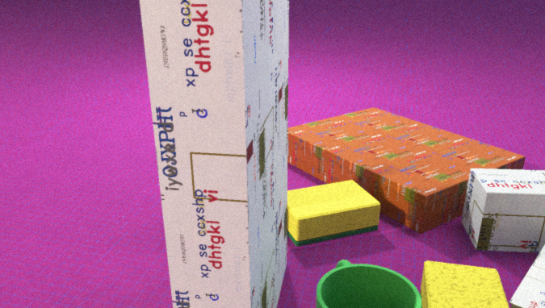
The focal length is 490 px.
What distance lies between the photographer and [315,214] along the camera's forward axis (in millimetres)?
537

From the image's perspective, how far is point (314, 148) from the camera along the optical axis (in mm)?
699

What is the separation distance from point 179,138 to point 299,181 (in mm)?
440

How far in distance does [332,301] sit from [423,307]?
0.103m

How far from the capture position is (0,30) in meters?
2.108

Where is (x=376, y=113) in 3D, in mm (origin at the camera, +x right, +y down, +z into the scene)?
(176, -69, 831)

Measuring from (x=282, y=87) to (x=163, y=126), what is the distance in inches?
6.15

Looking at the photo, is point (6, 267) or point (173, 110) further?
point (6, 267)

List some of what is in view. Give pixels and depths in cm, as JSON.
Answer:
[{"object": "sponge", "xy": [330, 212], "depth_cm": 54.3}, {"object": "box", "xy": [529, 208], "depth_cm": 51.1}, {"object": "mug", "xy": [368, 307], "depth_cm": 38.6}]

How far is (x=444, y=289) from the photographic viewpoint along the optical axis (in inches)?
16.25

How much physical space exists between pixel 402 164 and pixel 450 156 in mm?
73

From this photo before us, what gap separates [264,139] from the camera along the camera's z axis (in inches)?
12.98

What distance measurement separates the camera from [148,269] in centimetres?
50.5

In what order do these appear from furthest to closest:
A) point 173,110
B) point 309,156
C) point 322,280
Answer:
point 309,156, point 322,280, point 173,110

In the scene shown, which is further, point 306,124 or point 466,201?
point 306,124

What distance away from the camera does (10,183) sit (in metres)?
0.700

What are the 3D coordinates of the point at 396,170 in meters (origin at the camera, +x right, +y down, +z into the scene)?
(0.155, 0.021, 0.613)

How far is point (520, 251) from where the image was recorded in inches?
20.94
